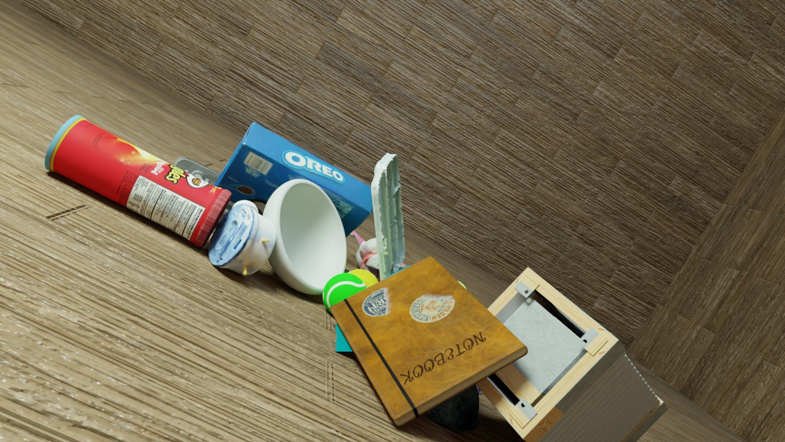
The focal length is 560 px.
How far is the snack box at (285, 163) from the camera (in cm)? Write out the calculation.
Edge pixels: (232, 154), (360, 224)
Real span ≈ 25.2 cm
Span in pixels = √((360 − 232)² + (224 − 154)²) = 146 px
Depth = focal length × real span ÷ span in pixels = 560 × 25.2 ÷ 146 = 96.7 cm
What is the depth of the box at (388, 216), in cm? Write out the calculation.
Edge pixels: (383, 156), (392, 274)
Real span ≈ 19.9 cm
Span in pixels = √((392 − 383)² + (274 − 156)²) = 118 px
Depth = focal length × real span ÷ span in pixels = 560 × 19.9 ÷ 118 = 94.4 cm
